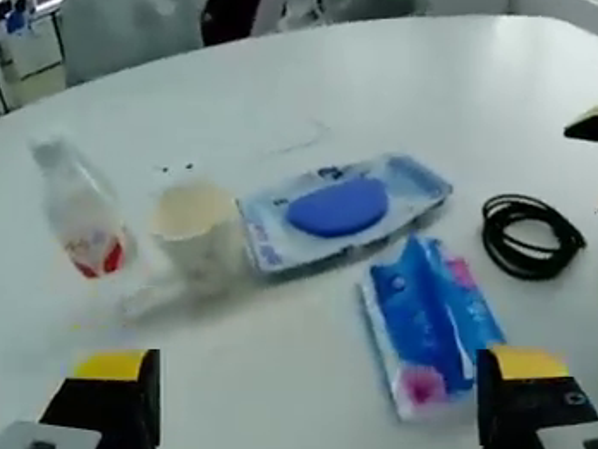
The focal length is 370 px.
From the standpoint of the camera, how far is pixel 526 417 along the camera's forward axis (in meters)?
0.064

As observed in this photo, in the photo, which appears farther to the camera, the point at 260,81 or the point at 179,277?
the point at 260,81

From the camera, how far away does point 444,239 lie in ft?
1.099

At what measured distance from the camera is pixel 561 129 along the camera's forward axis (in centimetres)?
45.5

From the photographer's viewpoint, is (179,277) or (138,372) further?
(179,277)

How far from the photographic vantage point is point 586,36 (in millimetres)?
897

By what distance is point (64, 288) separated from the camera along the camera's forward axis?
1.094 feet

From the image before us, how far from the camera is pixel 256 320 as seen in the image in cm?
29.7

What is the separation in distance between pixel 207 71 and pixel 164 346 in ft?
2.123

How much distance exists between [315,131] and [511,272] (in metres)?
0.324

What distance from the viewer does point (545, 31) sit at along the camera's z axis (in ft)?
2.947

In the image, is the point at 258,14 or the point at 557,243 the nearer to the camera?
the point at 557,243

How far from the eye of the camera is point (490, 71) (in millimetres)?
631

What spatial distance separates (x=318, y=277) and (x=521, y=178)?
28.1 centimetres

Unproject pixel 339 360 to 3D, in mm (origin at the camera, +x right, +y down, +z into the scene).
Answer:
(29, 104, 264)

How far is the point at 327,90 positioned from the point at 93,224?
1.590 ft

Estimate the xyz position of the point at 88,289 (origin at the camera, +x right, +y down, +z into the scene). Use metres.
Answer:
(-0.219, 0.074, 0.331)

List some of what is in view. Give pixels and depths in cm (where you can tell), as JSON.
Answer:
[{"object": "blue tissue pack", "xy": [430, 320], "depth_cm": 24.8}, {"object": "plastic bottle", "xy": [79, 210], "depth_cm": 21.8}, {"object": "paper cup", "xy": [195, 227], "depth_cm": 27.6}, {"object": "coiled black cable", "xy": [535, 234]}, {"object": "white table", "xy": [488, 88], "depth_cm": 57.0}]
